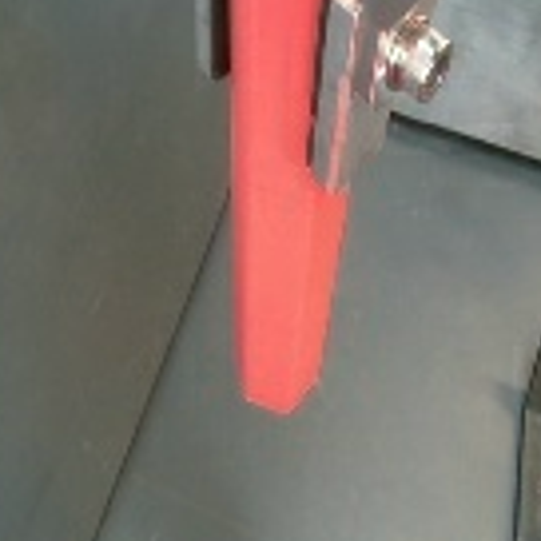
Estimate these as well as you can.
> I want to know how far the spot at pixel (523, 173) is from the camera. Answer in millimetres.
About 453 mm
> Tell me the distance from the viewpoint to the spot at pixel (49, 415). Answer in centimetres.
About 31.1 cm
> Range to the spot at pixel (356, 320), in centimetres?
About 39.6 cm
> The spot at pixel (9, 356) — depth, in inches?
About 11.8 in
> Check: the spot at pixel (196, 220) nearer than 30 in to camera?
Yes
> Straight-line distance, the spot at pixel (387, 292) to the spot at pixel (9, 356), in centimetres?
About 22.9 cm
